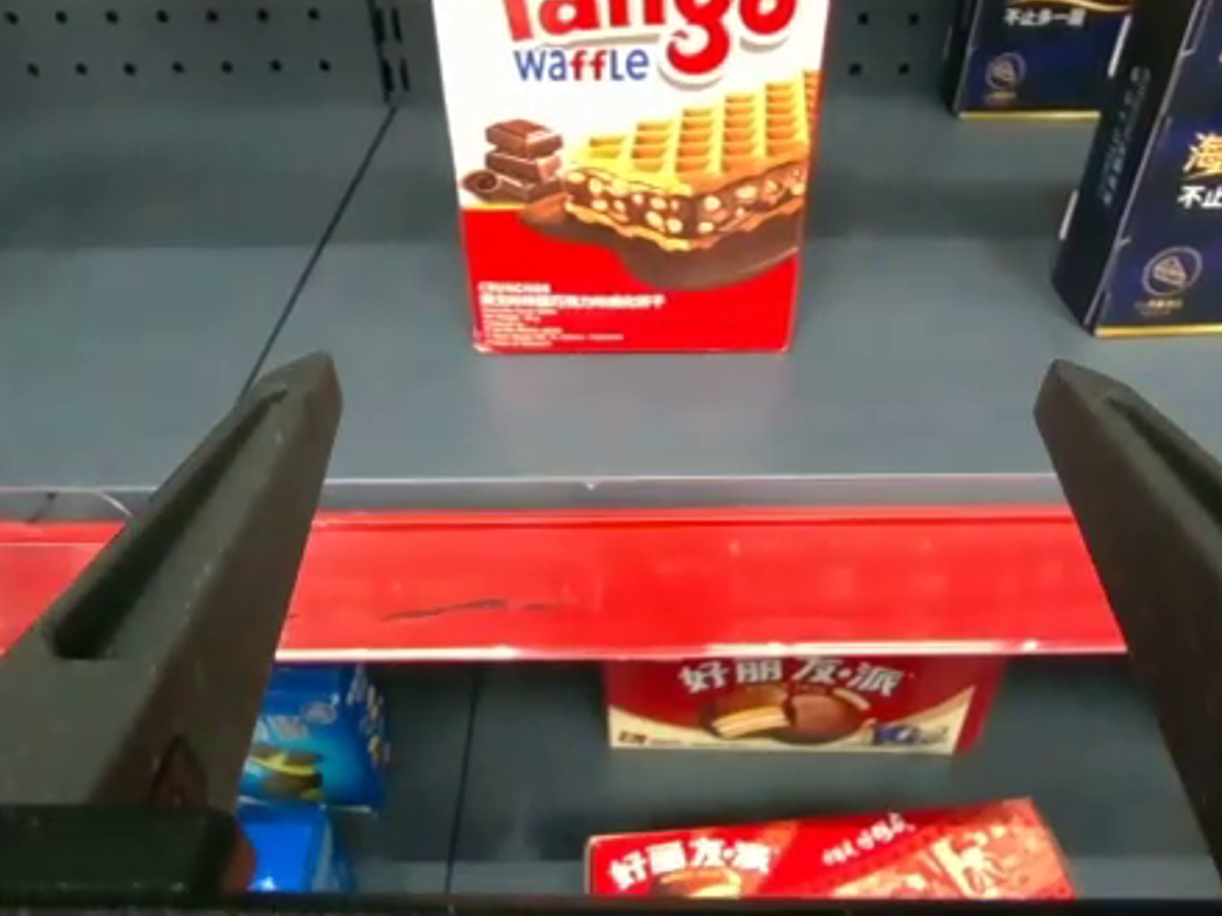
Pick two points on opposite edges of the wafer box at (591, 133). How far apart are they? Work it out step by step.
Actual size ≈ 9.4 cm
Edges: (452, 133), (814, 133)
Apparent size = 814 − 452 = 362 px
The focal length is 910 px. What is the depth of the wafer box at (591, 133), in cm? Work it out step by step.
Distance = focal length × actual size ÷ apparent size = 910 × 9.4 ÷ 362 = 23.6 cm
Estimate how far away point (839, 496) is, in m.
0.234
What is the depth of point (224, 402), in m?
0.263
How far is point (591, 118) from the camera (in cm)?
23.4
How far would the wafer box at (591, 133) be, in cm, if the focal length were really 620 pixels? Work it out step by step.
Distance = focal length × actual size ÷ apparent size = 620 × 9.4 ÷ 362 = 16.1 cm
